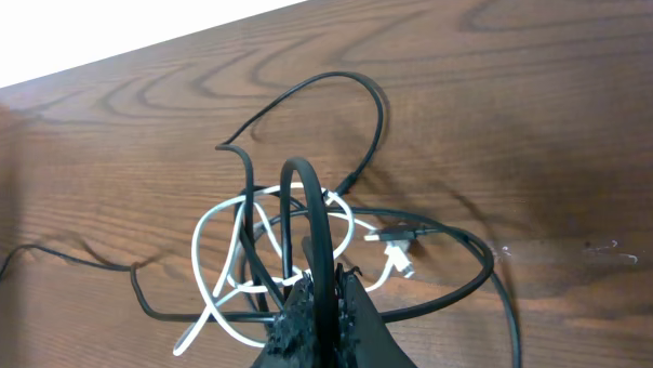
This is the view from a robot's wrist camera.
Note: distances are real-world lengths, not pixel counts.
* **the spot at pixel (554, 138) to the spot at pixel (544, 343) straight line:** 14.3cm
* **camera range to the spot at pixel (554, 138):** 26.1cm
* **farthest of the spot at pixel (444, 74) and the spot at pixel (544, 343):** The spot at pixel (444, 74)
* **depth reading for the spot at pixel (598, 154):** 24.6cm
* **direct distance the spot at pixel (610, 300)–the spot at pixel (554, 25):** 21.9cm
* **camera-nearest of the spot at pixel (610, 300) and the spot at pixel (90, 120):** The spot at pixel (610, 300)
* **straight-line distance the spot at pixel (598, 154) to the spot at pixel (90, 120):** 63.2cm
